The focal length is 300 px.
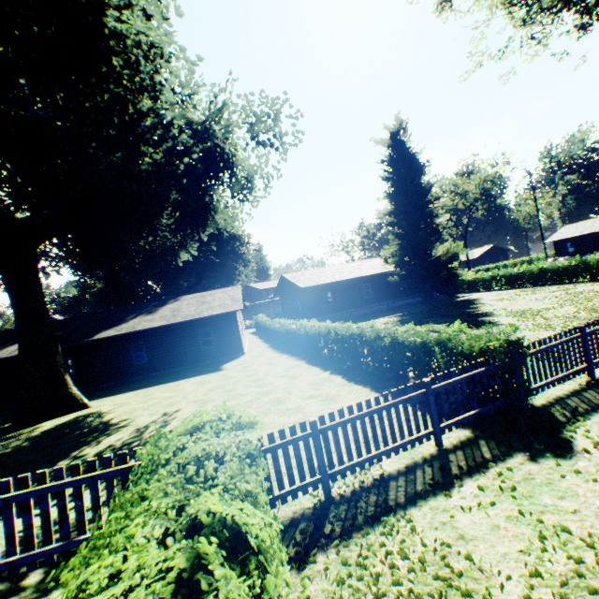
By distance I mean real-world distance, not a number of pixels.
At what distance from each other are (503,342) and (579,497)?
11.0 ft

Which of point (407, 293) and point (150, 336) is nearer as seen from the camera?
point (150, 336)

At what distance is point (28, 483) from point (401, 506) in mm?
5312

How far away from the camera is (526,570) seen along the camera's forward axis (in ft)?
11.1

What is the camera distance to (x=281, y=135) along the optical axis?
703 inches

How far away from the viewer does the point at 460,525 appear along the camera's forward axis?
413 cm

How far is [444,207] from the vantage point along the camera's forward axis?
5831 cm

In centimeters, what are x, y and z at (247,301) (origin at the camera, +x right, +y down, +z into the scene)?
(-1386, 62, 7994)

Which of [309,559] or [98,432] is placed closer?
[309,559]

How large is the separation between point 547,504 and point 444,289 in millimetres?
27960

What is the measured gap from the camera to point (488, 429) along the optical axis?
634 centimetres

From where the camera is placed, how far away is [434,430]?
19.8 feet

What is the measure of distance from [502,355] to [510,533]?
3807mm

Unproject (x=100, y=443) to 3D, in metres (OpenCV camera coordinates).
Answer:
(-6.84, 4.94, 10.30)

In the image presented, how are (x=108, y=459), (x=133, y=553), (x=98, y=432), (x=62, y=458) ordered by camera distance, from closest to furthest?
1. (x=133, y=553)
2. (x=108, y=459)
3. (x=62, y=458)
4. (x=98, y=432)

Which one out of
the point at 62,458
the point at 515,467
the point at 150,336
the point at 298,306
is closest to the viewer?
the point at 515,467

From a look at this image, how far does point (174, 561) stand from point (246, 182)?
1956 centimetres

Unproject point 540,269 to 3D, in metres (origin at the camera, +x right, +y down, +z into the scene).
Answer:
(23.32, -2.94, 28.98)

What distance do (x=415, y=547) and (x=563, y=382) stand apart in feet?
20.4

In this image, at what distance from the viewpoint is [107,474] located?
4.25m

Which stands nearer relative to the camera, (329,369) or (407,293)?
(329,369)

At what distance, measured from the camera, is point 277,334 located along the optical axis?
1005 inches

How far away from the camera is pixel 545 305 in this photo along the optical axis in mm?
18625
